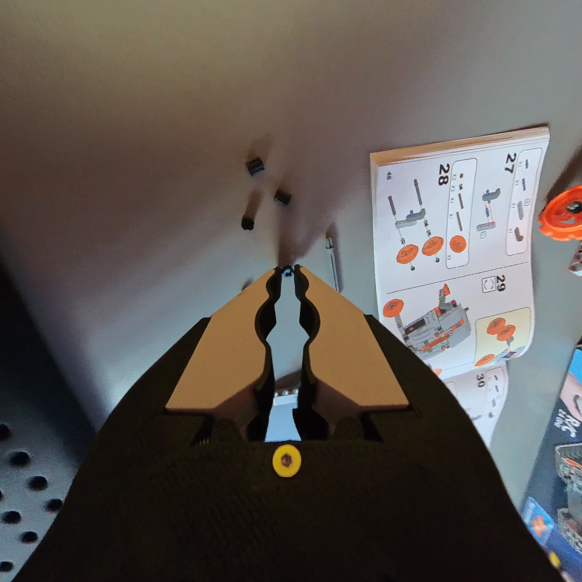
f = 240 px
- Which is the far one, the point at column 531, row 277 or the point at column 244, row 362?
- Farther: the point at column 531, row 277
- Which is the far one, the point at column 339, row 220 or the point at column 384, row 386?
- Farther: the point at column 339, row 220
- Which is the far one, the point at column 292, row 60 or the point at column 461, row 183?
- Farther: the point at column 461, row 183
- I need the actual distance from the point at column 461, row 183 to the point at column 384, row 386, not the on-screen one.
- Just about 16 cm.
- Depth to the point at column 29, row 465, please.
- The depth is 14 cm.
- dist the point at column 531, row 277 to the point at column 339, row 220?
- Somewhere around 16 cm.
